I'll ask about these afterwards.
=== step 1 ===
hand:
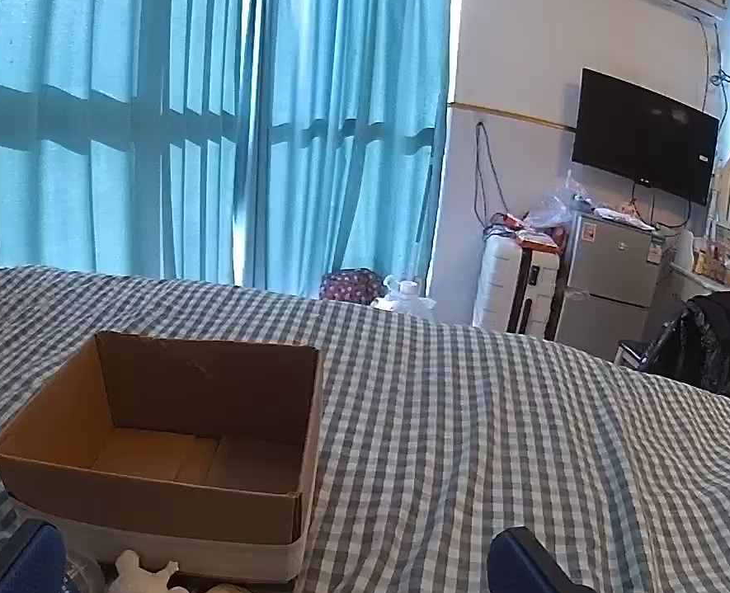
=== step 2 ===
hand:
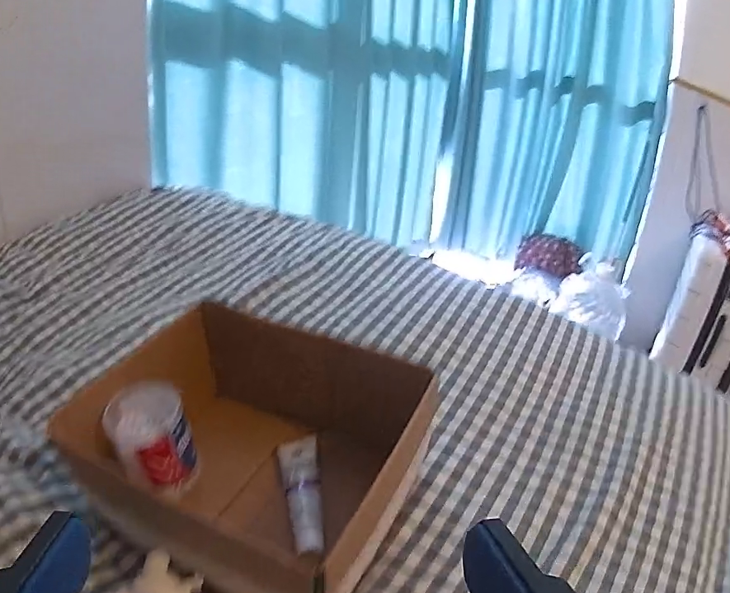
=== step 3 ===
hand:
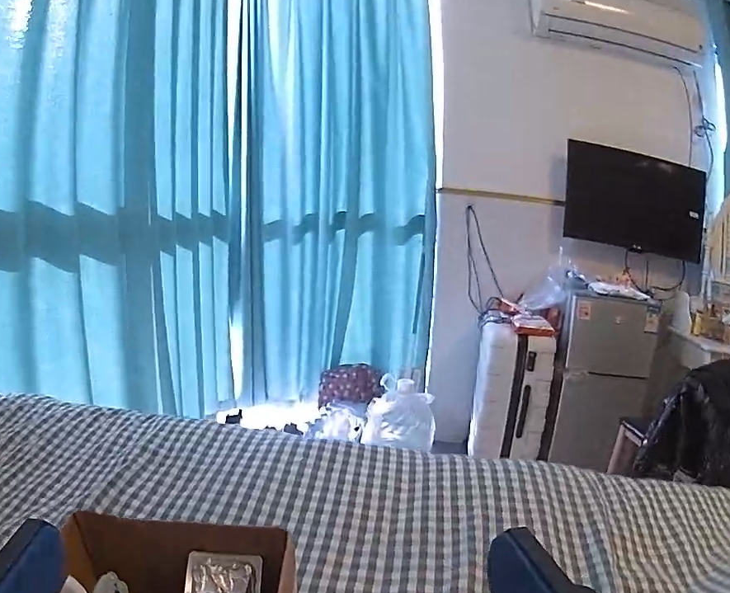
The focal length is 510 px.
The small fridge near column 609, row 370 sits 185 centimetres from the camera.
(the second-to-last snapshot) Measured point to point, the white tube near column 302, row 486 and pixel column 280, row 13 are 120 centimetres apart.
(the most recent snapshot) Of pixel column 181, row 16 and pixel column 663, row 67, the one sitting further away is pixel column 663, row 67.
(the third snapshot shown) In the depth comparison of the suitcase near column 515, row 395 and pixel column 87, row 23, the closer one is pixel column 87, row 23.
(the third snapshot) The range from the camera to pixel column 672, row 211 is 202 centimetres.
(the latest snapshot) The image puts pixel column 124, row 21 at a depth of 132 centimetres.
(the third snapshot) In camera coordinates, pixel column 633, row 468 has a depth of 121 centimetres.
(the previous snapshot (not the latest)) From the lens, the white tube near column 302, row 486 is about 38 centimetres away.
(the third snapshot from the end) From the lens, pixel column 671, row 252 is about 205 centimetres away.
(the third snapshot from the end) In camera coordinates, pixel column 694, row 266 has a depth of 192 centimetres.
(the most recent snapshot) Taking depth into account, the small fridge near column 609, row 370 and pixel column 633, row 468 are 70 centimetres apart.
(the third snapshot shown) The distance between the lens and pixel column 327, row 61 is 231 centimetres.
